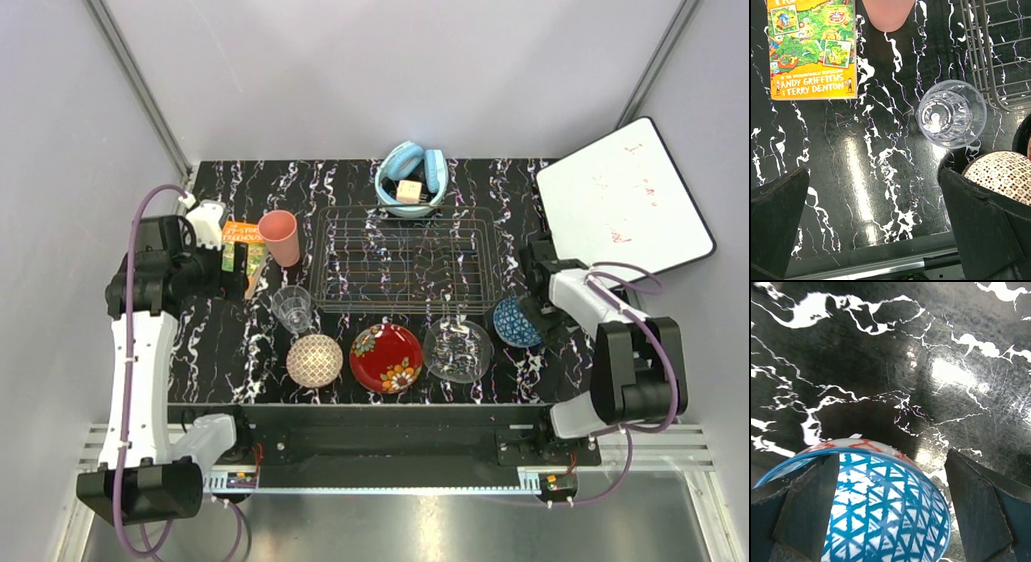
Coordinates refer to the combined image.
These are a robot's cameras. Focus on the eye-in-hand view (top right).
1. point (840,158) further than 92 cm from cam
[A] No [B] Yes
A
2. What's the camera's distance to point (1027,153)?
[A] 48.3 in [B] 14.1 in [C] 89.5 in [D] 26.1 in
B
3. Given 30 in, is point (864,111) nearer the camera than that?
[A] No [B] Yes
B
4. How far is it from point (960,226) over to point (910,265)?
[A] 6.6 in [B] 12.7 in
B
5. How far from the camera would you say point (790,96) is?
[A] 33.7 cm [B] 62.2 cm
A
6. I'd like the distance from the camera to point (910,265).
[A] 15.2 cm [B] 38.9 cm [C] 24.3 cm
B
